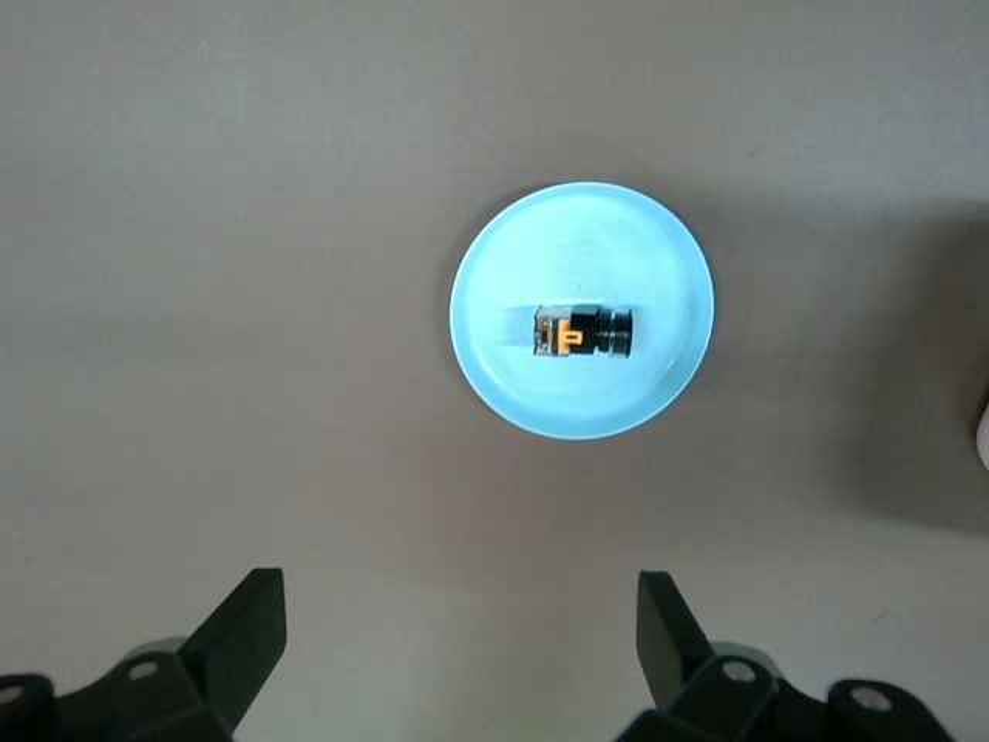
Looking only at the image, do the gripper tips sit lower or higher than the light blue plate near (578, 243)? lower
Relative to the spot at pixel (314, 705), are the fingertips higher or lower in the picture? higher
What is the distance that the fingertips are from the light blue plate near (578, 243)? around 0.309 m
